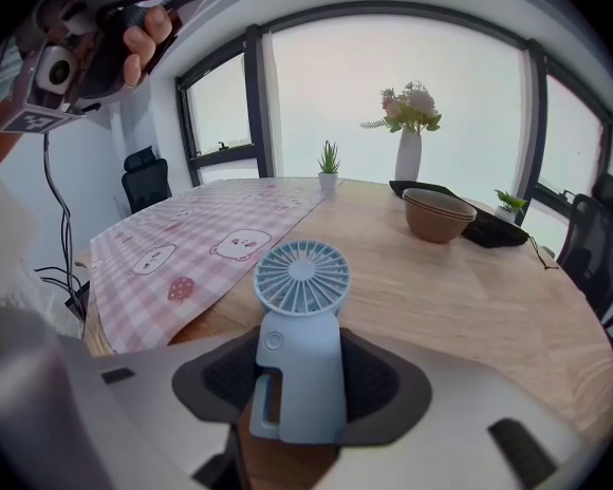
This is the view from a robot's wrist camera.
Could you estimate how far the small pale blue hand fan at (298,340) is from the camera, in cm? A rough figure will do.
Around 8 centimetres
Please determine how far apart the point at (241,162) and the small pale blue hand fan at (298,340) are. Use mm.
Around 1353 millimetres
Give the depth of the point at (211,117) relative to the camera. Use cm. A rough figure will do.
Around 103 centimetres
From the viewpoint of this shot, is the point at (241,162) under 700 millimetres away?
Nope
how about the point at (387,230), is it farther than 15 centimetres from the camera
Yep
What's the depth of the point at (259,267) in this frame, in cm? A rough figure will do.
Around 11 centimetres
